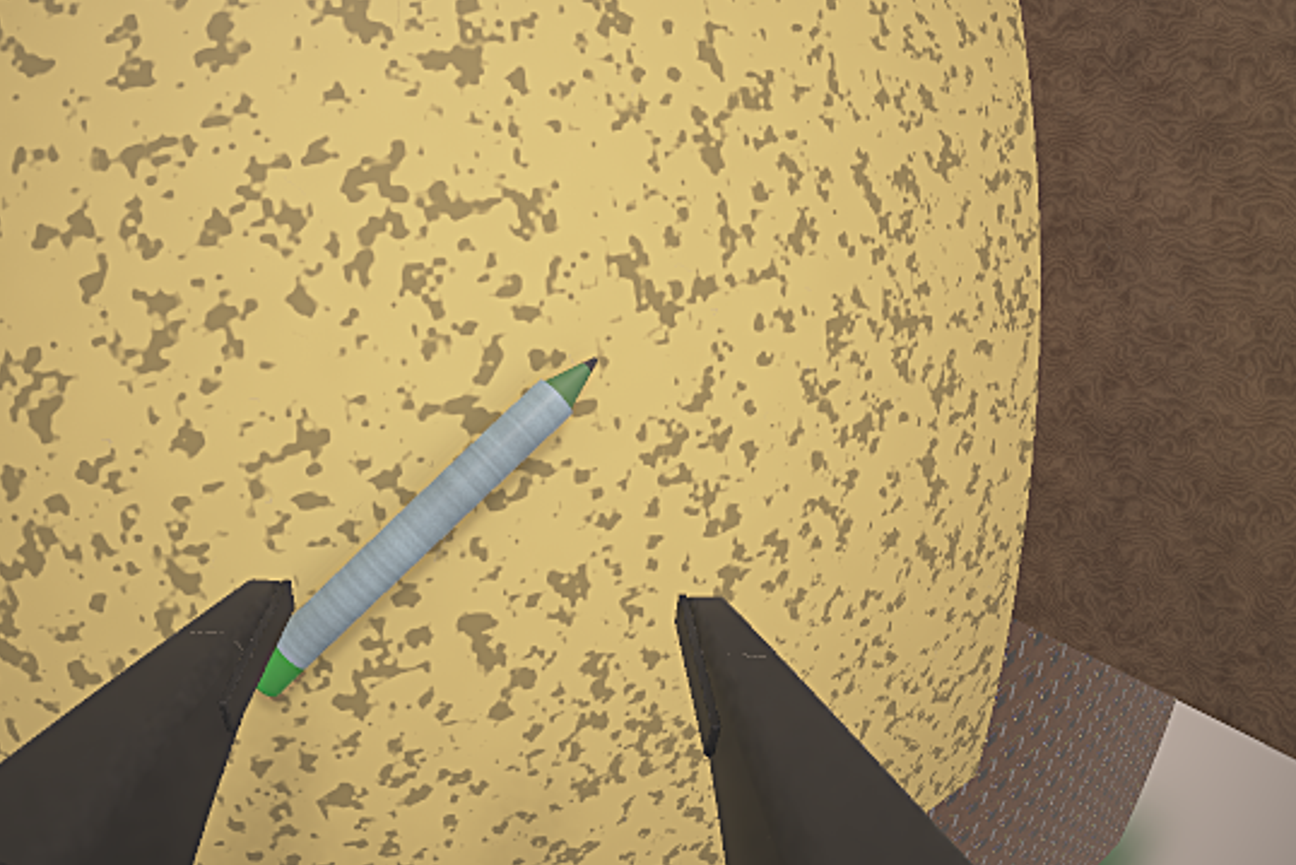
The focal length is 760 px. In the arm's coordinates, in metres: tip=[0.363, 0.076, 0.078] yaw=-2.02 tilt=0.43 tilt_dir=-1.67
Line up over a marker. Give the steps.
Marker: at (422, 524)
Going straight down, the gripper lands at: (377, 460)
Gap right in the image: about 0.010 m
Gap up in the image: about -0.015 m
Image right, in the arm's axes = (cos(yaw), sin(yaw)) = (cos(-2.02), sin(-2.02)) = (-0.434, -0.901)
Image up, in the arm's axes = (-sin(yaw), cos(yaw)) = (0.901, -0.434)
Move = gap right * image right + gap up * image up = 0.010 * (-0.434, -0.901) + (-0.015) * (0.901, -0.434) = (-0.018, -0.003) m
Goal = tip + move = (0.363, 0.076) + (-0.018, -0.003) = (0.345, 0.073) m
Distance to move = sqrt((-0.018)^2 + (-0.003)^2) = 0.018 m
Lined up to begin with (within 0.02 m)? 0.018 < 0.02, so yes
